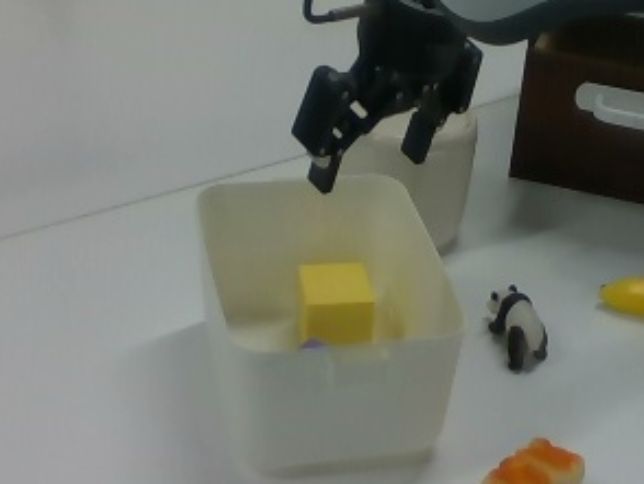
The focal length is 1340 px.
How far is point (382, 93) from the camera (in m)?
0.92
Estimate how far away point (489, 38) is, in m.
0.73
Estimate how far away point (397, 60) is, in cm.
88.5
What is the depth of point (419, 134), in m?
1.00
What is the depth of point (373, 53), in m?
0.89
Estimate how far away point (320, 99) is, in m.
0.89
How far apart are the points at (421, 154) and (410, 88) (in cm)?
8.4
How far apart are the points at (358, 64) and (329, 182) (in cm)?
9.4
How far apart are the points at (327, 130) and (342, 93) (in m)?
0.03
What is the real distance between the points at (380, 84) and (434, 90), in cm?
5.1
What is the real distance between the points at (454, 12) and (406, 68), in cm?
16.7
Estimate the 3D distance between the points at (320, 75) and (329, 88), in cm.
1.2
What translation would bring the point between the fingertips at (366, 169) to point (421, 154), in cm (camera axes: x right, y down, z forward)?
4.1, -1.2, 1.6
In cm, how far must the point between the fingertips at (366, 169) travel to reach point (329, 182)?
4.9
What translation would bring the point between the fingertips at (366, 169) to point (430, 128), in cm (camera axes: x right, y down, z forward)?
4.7, -3.1, 0.0
